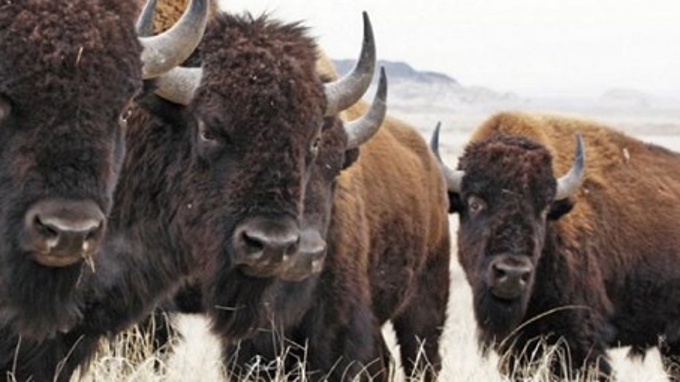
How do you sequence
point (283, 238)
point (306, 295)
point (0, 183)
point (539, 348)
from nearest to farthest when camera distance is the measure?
point (0, 183) < point (283, 238) < point (306, 295) < point (539, 348)

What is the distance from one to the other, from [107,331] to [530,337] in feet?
25.0

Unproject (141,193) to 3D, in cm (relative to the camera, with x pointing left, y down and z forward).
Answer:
(88, 1, 1266)

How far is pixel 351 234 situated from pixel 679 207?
23.1 ft

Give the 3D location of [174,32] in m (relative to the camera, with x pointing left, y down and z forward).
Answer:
(0.61, -0.58, 10.44)

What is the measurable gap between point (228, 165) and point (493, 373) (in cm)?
775

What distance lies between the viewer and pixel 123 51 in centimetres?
957

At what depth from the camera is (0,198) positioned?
9.27m

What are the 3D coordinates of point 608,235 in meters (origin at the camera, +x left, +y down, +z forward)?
(-2.00, 0.33, 21.25)

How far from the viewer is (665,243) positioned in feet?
71.9

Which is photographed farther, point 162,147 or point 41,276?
point 162,147

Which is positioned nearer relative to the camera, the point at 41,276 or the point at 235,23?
the point at 41,276

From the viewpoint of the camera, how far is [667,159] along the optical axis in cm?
2331

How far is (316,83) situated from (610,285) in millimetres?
8767

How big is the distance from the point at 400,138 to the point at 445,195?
3.17 feet

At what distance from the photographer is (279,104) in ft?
39.8

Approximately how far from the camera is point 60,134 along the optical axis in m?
9.01

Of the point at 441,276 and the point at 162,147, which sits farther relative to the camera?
the point at 441,276

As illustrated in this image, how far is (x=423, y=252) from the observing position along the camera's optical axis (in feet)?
63.6

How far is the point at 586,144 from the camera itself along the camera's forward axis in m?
22.2

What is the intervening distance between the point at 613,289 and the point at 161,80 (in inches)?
385

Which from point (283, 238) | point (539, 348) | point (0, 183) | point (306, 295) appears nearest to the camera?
point (0, 183)

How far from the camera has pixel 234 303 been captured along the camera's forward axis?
12827mm
